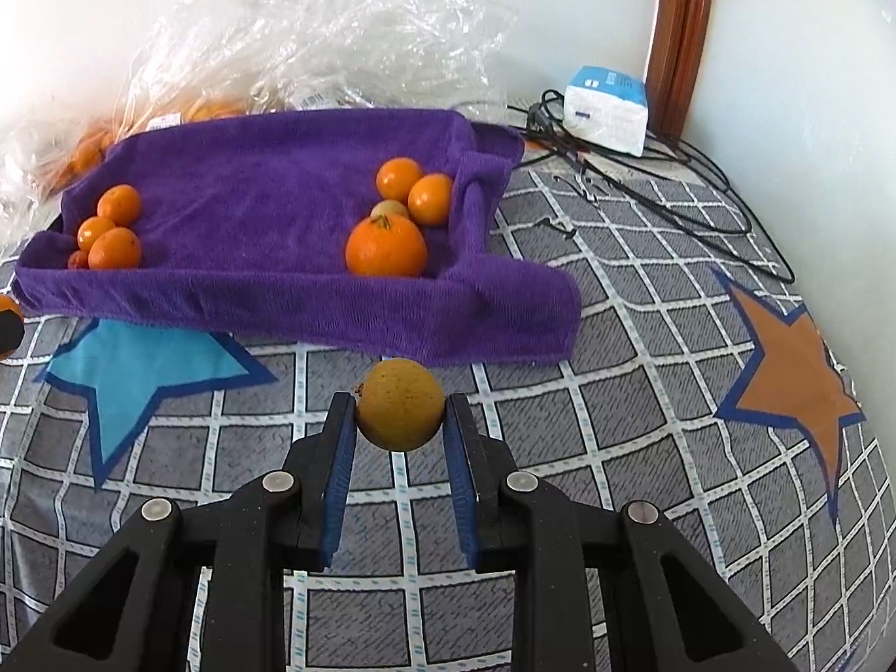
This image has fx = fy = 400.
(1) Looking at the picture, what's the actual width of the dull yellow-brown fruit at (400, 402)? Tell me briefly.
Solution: About 0.025 meters across.
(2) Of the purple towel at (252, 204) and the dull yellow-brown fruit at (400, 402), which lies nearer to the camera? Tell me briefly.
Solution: Looks like the dull yellow-brown fruit.
